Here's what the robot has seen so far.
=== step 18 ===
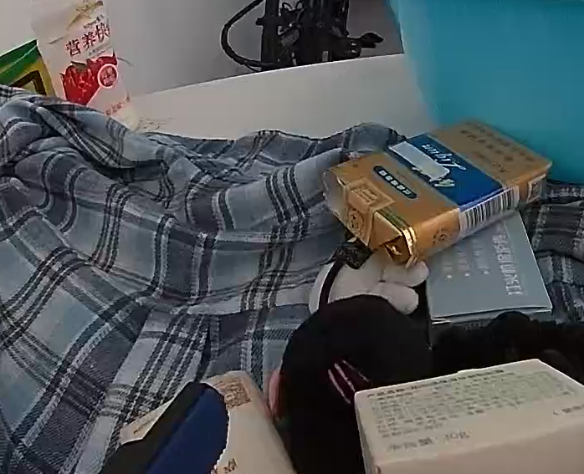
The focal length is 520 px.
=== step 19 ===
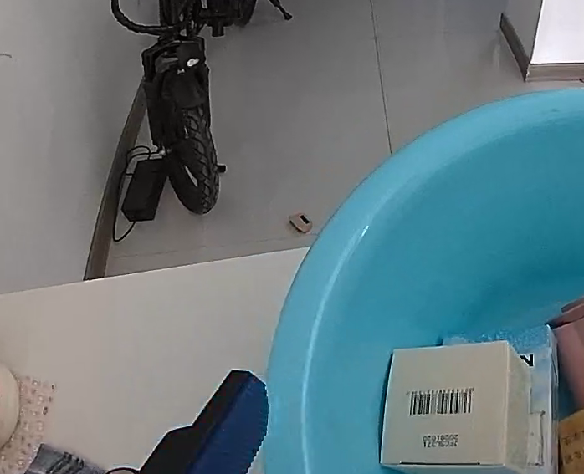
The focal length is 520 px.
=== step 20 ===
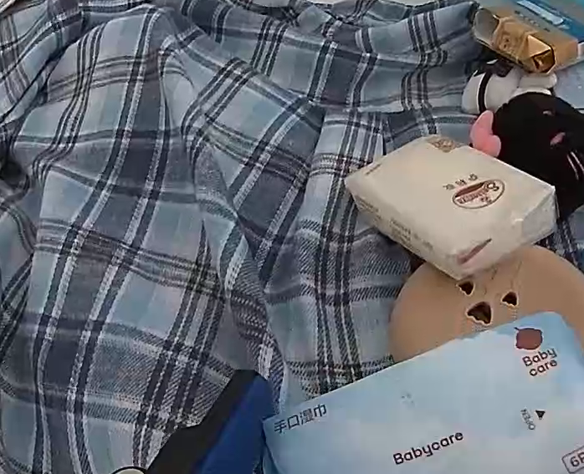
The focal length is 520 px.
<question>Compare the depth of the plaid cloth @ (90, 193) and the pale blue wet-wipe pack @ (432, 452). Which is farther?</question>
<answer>The plaid cloth is farther.</answer>
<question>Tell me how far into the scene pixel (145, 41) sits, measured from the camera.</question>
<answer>About 10.2 inches.</answer>
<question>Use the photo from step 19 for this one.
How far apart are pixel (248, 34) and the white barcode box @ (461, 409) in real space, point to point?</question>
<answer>Somewhere around 73.0 inches.</answer>
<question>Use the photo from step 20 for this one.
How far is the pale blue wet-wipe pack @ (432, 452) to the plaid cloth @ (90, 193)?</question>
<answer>7.7 inches or so.</answer>
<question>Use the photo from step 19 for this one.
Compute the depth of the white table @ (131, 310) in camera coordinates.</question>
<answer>Approximately 13.1 inches.</answer>
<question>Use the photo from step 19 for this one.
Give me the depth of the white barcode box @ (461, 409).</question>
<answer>7.0 inches, roughly.</answer>
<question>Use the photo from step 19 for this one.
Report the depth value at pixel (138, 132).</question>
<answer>I'd say 63.7 inches.</answer>
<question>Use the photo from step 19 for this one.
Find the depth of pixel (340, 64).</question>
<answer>Approximately 63.5 inches.</answer>
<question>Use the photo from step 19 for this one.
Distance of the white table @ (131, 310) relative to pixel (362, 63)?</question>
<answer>It's about 57.0 inches.</answer>
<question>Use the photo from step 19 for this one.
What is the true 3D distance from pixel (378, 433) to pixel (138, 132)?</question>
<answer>The distance is about 62.3 inches.</answer>
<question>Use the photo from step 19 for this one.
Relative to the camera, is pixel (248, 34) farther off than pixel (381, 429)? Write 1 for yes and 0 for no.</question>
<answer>1</answer>
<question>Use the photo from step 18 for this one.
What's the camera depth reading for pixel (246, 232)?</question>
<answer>9.8 inches, roughly.</answer>
